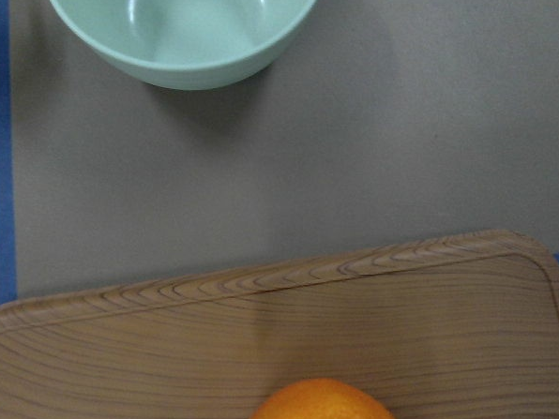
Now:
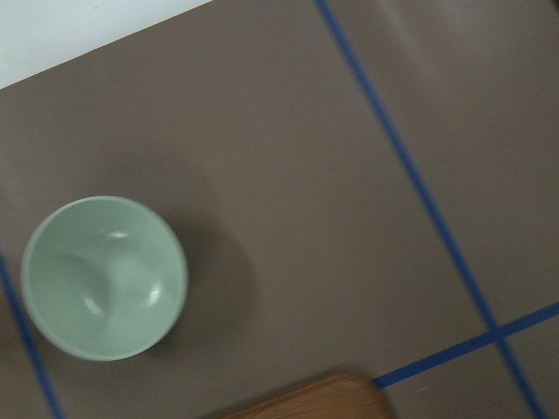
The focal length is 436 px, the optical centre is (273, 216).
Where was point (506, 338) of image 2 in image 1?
out of view
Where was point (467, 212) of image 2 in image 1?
out of view
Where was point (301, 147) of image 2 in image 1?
out of view
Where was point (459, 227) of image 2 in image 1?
out of view
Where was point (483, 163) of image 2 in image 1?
out of view
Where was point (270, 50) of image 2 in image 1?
out of view
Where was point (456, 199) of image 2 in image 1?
out of view
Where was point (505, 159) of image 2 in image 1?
out of view
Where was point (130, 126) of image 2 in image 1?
out of view
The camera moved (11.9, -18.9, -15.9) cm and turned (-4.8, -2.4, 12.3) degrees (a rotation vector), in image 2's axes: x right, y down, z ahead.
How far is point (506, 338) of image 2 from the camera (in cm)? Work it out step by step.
Same point in image 1: out of view, so can't triangulate
Depth by eye ≈ 38.2 cm
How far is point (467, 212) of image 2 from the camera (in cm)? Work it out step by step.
Same point in image 1: out of view, so can't triangulate
Depth by eye ≈ 40.4 cm
